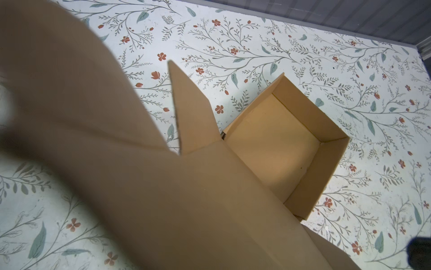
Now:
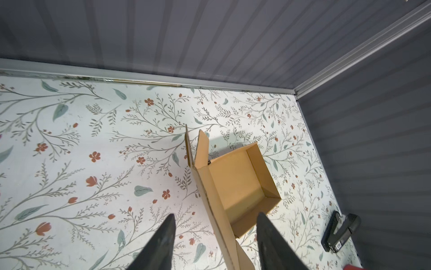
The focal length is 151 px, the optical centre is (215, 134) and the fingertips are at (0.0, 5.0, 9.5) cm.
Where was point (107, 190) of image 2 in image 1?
[167, 87]
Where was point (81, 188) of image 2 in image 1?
[147, 78]
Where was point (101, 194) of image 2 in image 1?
[161, 88]
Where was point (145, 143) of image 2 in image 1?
[206, 57]
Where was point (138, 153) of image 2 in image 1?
[198, 64]
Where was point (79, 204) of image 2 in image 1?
[143, 90]
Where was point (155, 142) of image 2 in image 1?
[216, 59]
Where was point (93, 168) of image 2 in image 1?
[159, 65]
